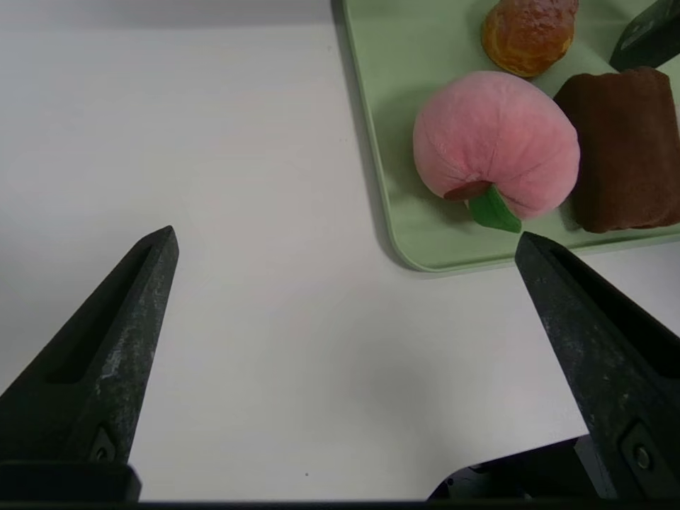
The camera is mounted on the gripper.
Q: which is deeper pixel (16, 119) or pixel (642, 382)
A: pixel (16, 119)
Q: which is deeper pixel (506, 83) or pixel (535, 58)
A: pixel (535, 58)
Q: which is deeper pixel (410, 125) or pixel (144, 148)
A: pixel (410, 125)
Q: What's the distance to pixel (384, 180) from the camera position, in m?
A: 0.361 m
